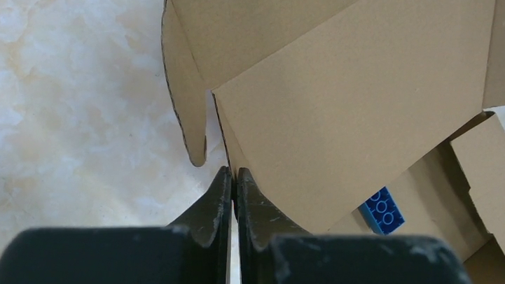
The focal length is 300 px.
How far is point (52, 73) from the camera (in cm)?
27.1
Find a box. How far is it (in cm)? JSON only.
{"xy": [353, 63], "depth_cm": 21.6}
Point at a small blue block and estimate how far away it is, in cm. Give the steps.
Location: (382, 214)
Endpoints: (367, 221), (395, 205)
Size in pixels = sqrt((395 - 367)^2 + (221 - 205)^2) = 32 px
Physical size ≈ 3.5 cm
Distance = focal length * physical size / size in pixels = 300 * 3.5 / 32 = 32.8 cm
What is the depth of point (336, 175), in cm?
25.3
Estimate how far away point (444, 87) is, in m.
0.27
